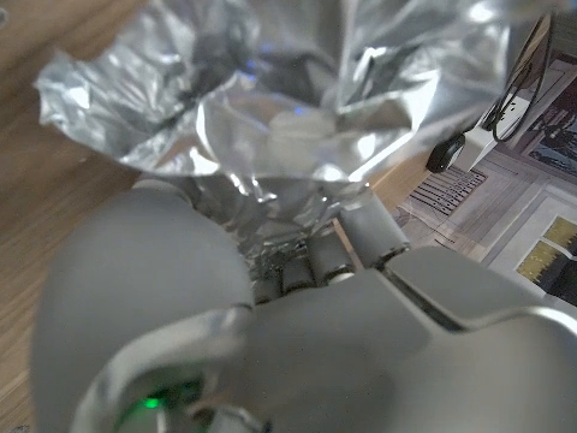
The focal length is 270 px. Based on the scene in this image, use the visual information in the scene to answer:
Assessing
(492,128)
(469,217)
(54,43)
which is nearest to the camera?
(54,43)

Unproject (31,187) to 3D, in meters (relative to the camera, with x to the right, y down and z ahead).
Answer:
(-0.100, -0.011, 0.095)

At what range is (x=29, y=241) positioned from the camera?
0.343 feet

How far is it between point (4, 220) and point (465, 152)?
22.79 inches

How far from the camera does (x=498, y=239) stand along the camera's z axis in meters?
0.494

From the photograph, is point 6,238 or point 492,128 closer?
point 6,238

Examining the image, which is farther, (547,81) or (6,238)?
(547,81)

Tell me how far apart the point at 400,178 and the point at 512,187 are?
255 mm

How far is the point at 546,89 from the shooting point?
0.562m

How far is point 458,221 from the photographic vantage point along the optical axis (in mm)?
528

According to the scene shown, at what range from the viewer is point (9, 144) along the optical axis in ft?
0.273

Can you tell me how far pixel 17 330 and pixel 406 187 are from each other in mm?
514

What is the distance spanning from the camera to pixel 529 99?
1.703 feet

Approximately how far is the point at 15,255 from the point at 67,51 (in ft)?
0.269

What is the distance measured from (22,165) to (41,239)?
3.5 centimetres

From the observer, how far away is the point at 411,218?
1.818ft

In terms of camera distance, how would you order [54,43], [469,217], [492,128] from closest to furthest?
[54,43] < [492,128] < [469,217]

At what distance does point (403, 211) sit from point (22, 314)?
0.578 m

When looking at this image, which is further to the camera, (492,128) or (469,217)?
(469,217)

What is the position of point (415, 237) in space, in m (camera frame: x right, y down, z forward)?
(0.235, 0.037, 0.529)

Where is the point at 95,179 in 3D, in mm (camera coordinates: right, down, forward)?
(-86, -15, 111)

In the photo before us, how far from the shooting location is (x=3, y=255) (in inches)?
3.93

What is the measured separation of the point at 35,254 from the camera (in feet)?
0.357
